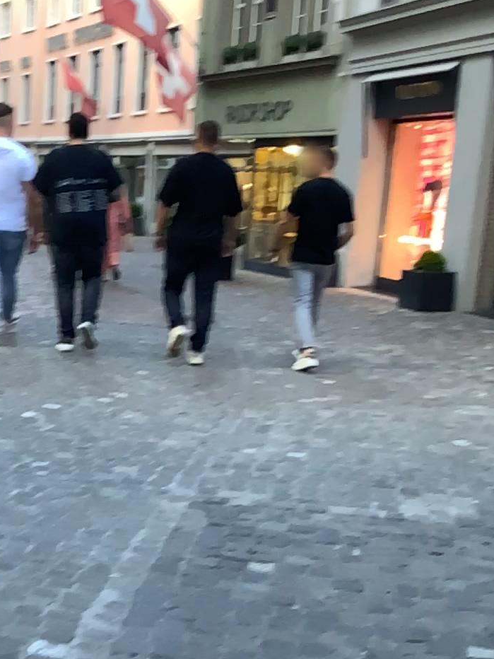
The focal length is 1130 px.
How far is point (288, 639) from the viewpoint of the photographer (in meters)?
3.24

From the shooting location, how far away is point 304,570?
3.87 meters

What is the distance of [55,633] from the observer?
3.13 m

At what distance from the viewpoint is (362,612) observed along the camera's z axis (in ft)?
11.5

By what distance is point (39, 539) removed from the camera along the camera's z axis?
13.1 ft
